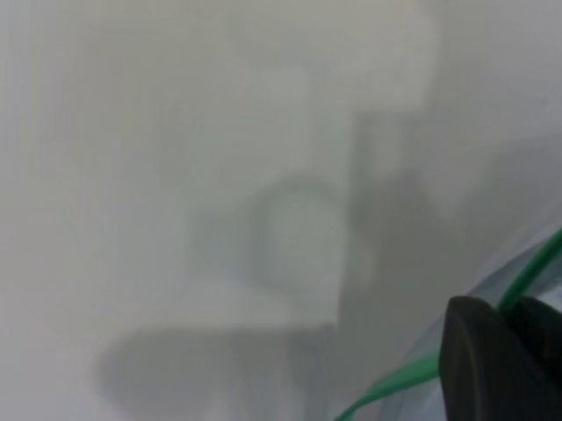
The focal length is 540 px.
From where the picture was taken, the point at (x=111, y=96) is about 9.1 inches away.
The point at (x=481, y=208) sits 9.3 inches from the camera.
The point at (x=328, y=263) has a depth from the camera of 8.7 inches.
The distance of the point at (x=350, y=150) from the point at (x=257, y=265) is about 2.6 inches.
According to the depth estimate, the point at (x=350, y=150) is 9.4 inches from the camera.
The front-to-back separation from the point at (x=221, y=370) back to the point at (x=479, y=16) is 2.3 inches.
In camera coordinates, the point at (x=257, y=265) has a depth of 8.6 inches.
